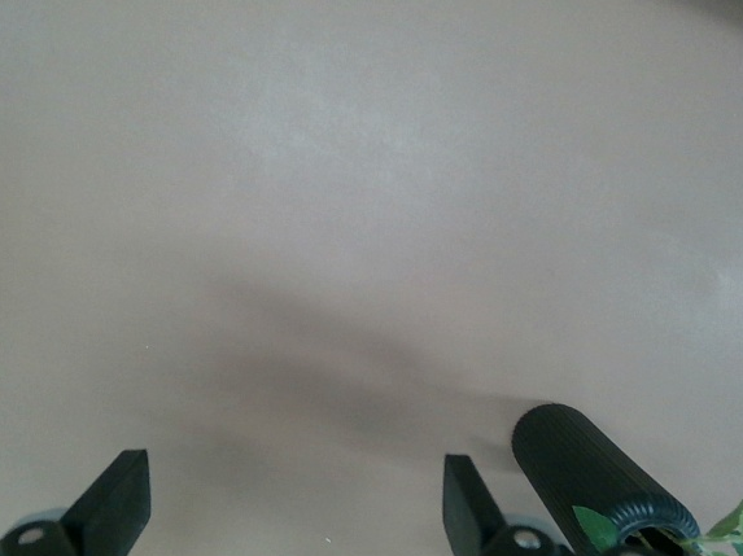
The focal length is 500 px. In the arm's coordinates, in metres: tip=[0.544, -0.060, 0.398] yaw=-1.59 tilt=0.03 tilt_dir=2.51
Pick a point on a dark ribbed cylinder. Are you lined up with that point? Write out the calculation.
Dark ribbed cylinder: pixel (571, 462)
Going straight down, the gripper lands at: (326, 285)
Gap right in the image ≈ 0.230 m
Gap up in the image ≈ -0.155 m
Image right, in the arm's axes = (cos(yaw), sin(yaw)) = (cos(-1.59), sin(-1.59)) = (-0.019, -1.000)
Image up, in the arm's axes = (-sin(yaw), cos(yaw)) = (1.000, -0.019)
Move = gap right · image right + gap up · image up = 0.230 · (-0.019, -1.000) + (-0.155) · (1.000, -0.019) = (-0.159, -0.227) m
Target = tip + move = (0.544, -0.060) + (-0.159, -0.227) = (0.385, -0.287) m
Distance to move = √((-0.159)² + (-0.227)²) = 0.277 m
Lined up (within 0.02 m)? 0.277 ≥ 0.02, so no
